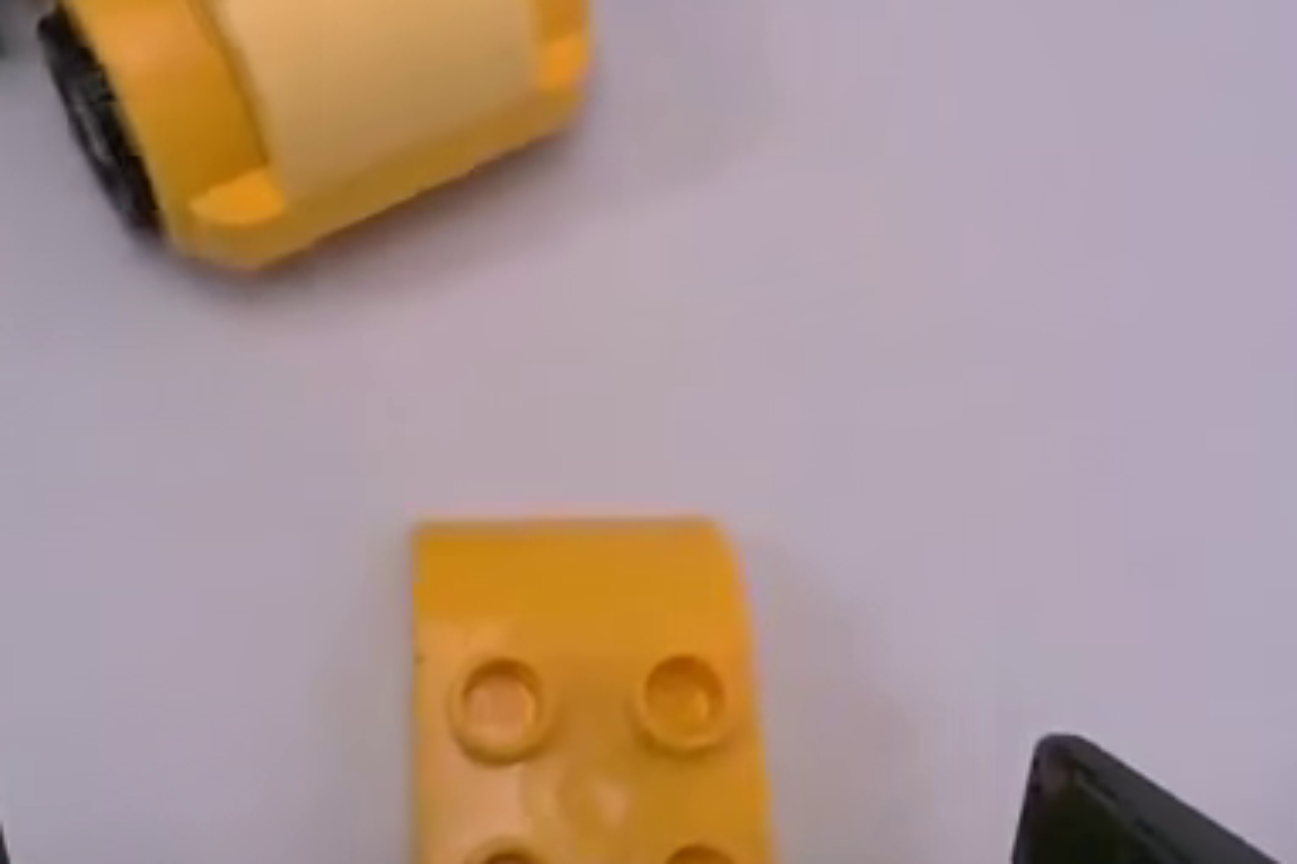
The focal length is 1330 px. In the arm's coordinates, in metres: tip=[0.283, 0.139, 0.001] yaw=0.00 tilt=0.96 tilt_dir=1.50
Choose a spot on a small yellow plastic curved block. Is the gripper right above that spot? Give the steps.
Small yellow plastic curved block: pixel (597, 831)
Spot straight below the gripper: (497, 853)
Offset right in the picture: about 0.008 m
Offset up in the picture: about 0.002 m
Picture right, in the arm's axes = (cos(yaw), sin(yaw)) = (cos(0.00), sin(0.00)) = (1.000, 0.000)
Picture up, in the arm's axes = (-sin(yaw), cos(yaw)) = (0.000, 1.000)
Move = offset right * picture right + offset up * picture up = 0.008 * (1.000, 0.000) + 0.002 * (0.000, 1.000) = (0.008, 0.002) m
Target = tip + move = (0.283, 0.139) + (0.008, 0.002) = (0.291, 0.141) m
Distance to move = sqrt(0.008^2 + 0.002^2) = 0.008 m
Lined up (within 0.02 m)? 0.008 < 0.02, so yes
